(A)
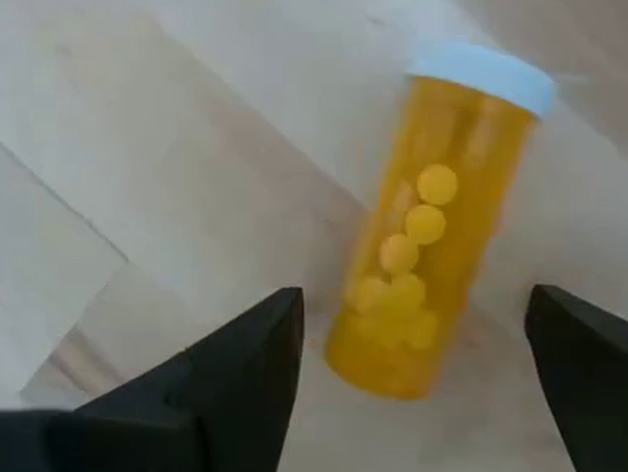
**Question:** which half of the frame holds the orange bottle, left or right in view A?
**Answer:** right

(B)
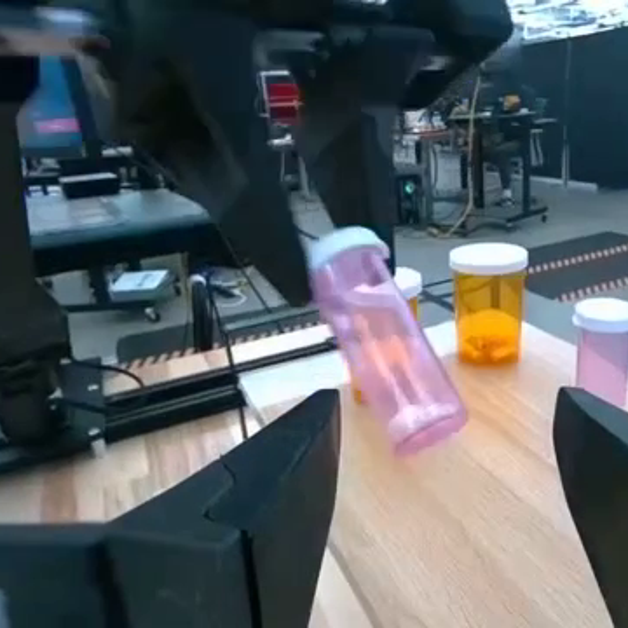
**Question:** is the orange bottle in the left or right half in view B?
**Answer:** right

